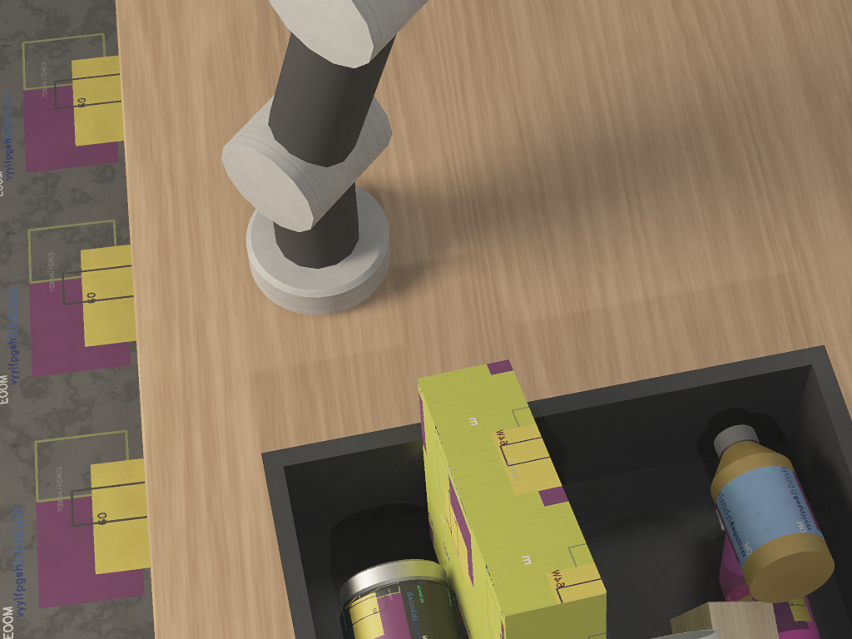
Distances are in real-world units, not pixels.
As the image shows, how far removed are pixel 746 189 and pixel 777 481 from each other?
345 mm

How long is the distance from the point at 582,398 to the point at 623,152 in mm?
320

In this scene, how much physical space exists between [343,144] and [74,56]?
1517 millimetres

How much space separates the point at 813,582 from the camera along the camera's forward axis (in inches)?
52.63

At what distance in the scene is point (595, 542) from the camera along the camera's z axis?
1454 millimetres

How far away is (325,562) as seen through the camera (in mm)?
1449

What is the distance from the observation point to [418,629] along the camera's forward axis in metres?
1.308

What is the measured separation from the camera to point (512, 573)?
3.931 feet

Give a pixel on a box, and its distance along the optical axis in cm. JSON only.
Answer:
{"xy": [503, 512], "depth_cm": 123.7}

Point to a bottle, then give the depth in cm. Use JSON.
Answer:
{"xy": [768, 519], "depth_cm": 132.3}

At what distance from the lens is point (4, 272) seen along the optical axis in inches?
103.97

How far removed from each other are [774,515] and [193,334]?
0.485 metres

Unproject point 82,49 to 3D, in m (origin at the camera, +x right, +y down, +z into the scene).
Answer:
(-0.485, -0.382, 2.829)

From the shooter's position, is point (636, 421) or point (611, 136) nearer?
point (636, 421)

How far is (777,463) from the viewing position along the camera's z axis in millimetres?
1354

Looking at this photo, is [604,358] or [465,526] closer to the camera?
[465,526]

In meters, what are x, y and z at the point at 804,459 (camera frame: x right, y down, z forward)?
(0.276, 0.102, 1.457)

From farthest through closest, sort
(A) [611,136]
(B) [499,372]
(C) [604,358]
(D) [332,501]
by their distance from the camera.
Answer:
(A) [611,136] > (C) [604,358] > (D) [332,501] > (B) [499,372]

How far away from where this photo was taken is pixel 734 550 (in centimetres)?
134.4
